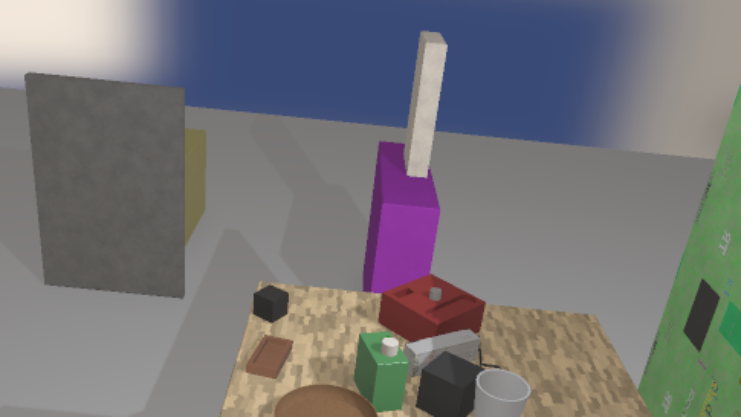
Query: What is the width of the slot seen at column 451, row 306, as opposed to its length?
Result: approximately 1 inch
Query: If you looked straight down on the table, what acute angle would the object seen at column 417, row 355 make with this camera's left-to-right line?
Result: approximately 31 deg
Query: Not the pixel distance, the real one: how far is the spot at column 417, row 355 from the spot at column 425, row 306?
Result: approximately 5 inches
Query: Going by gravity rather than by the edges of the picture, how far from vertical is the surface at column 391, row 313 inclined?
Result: approximately 0 deg
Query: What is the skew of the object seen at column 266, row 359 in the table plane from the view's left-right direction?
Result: approximately 79 deg
